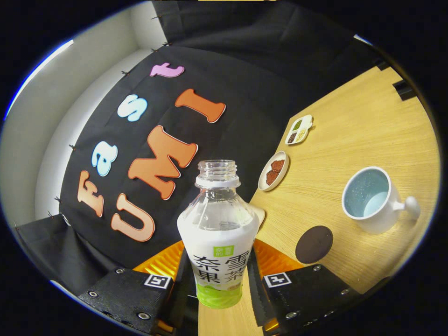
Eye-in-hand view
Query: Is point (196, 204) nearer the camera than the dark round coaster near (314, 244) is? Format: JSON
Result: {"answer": true}
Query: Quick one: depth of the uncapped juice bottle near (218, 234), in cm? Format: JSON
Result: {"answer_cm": 8.7}
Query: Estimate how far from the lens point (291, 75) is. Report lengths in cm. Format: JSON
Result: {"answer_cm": 87.9}
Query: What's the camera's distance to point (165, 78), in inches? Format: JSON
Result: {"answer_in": 33.9}
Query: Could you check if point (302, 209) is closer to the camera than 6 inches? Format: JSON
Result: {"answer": false}
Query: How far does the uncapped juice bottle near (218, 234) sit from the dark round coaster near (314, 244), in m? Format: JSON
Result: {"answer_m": 0.285}
